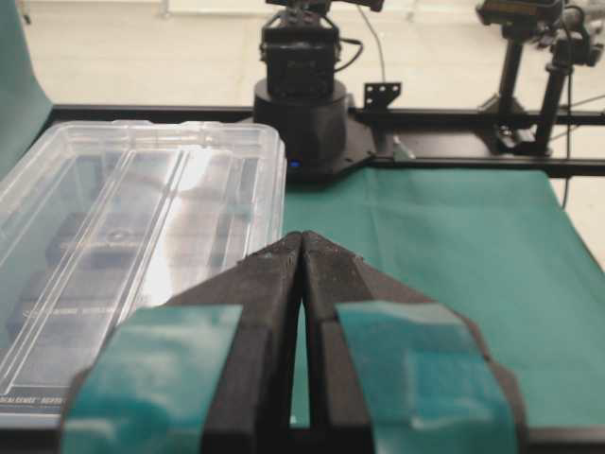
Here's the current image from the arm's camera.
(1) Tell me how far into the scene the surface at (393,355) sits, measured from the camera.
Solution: 8 cm
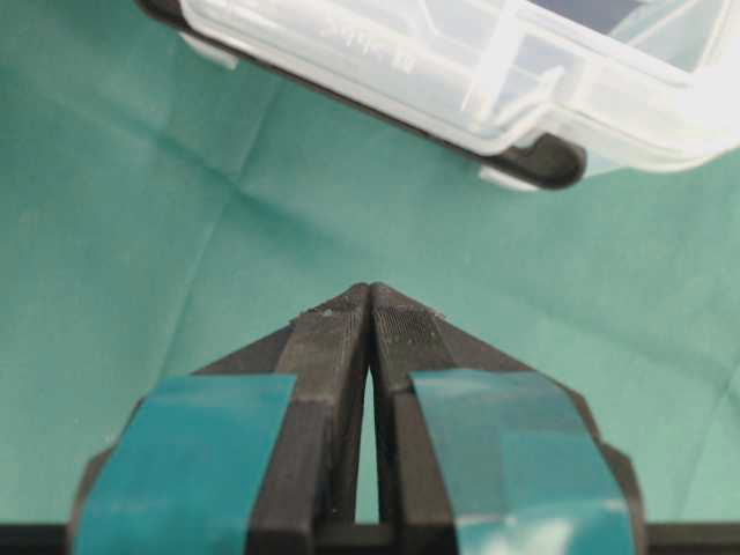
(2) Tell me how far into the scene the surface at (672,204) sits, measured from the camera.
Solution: 34 cm
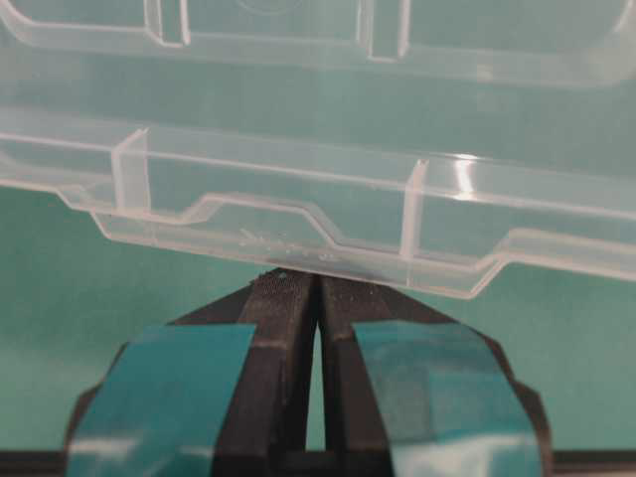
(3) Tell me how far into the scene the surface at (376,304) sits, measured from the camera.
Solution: 11 cm
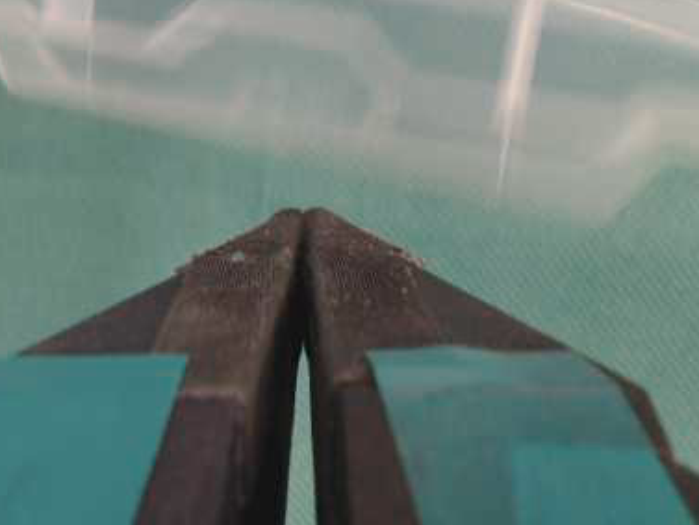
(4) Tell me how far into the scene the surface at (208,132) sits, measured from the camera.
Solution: 21 cm
